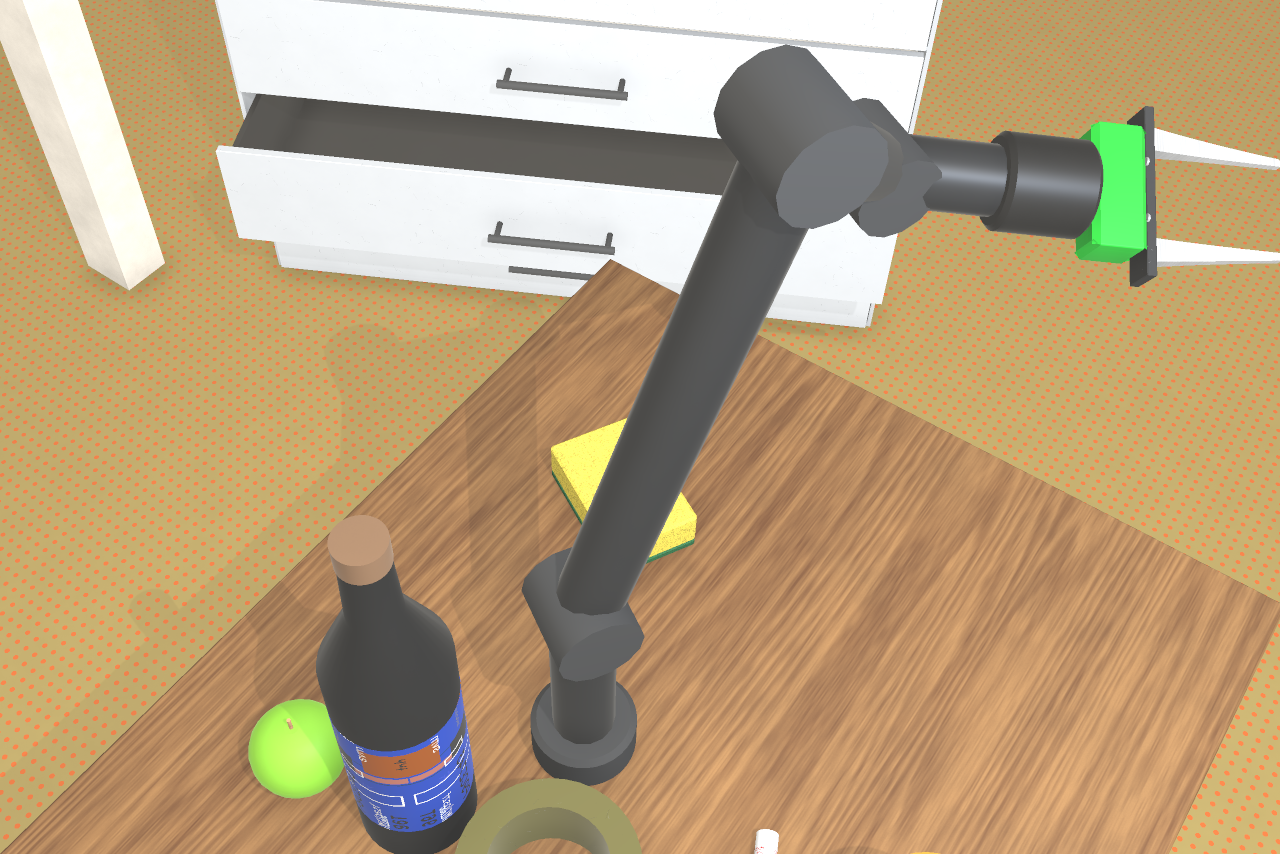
Out of the bottle seen at (395, 700) and the spot at pixel (1112, 690), closest to the camera is the bottle seen at (395, 700).
The image puts the spot at pixel (146, 739) at a depth of ninety-four centimetres.
The spot at pixel (543, 305) lies at roughly two hundred twelve centimetres from the camera.
